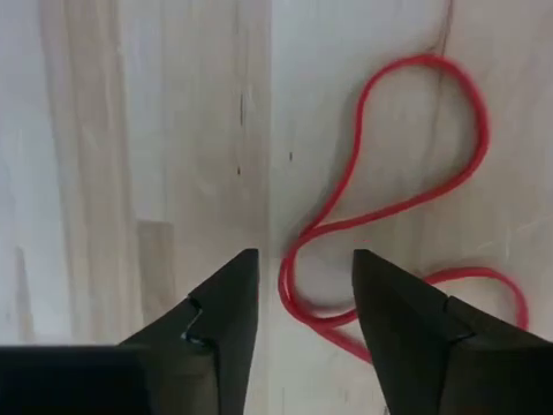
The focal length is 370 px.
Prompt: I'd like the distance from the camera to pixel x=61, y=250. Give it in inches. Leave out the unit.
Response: 5.1

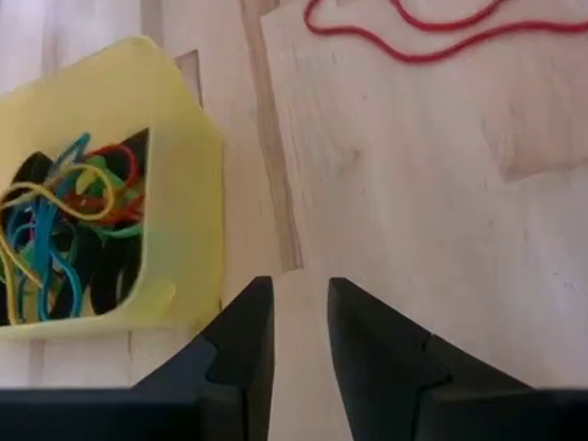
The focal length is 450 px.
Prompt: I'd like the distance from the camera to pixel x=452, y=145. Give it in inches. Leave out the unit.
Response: 7.6

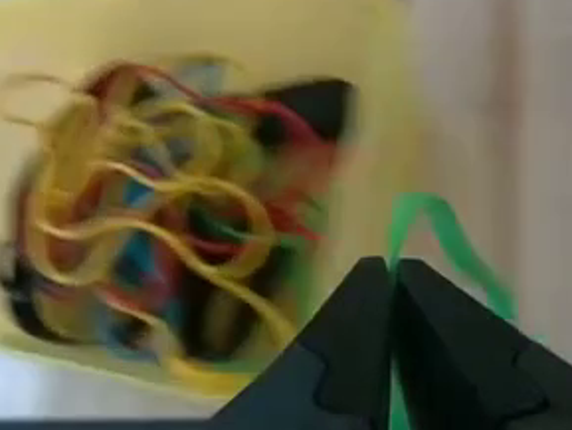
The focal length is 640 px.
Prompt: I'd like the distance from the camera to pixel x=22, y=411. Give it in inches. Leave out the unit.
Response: 10.1

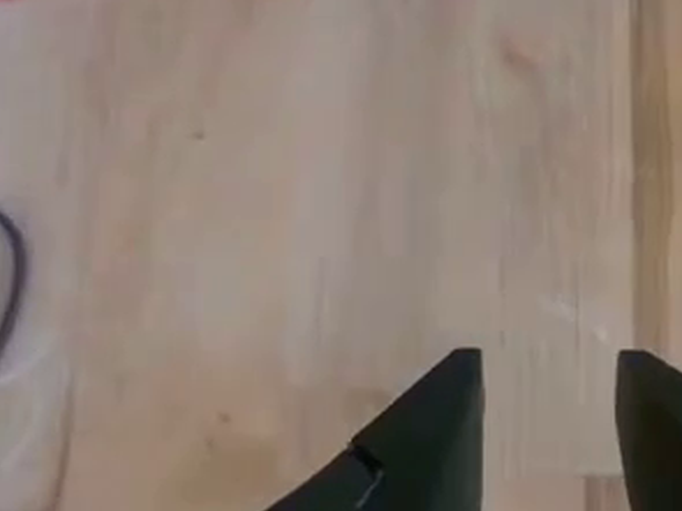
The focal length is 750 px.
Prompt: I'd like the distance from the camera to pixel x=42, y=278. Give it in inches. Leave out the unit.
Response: 7.1

